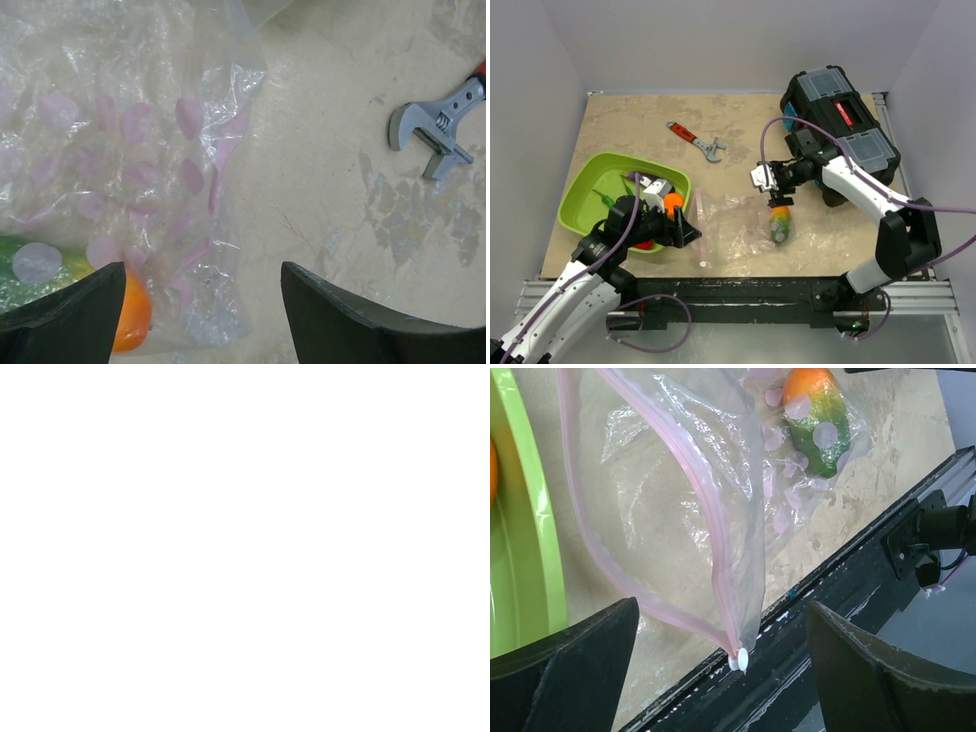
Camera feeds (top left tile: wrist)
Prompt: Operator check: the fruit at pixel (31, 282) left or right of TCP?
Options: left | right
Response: left

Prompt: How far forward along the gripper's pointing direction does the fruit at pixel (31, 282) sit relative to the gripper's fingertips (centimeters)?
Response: 1.7 centimeters

